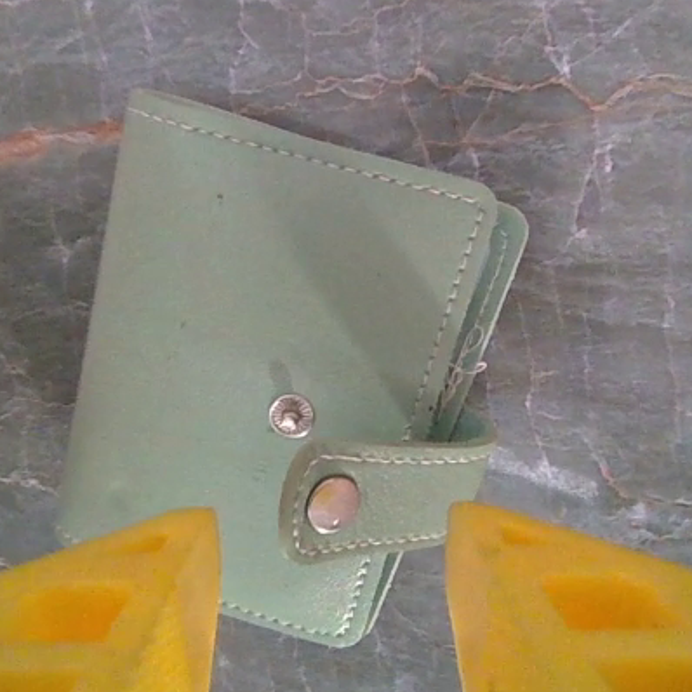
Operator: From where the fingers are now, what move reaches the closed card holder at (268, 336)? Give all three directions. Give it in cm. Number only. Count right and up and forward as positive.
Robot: [-1, 1, 4]
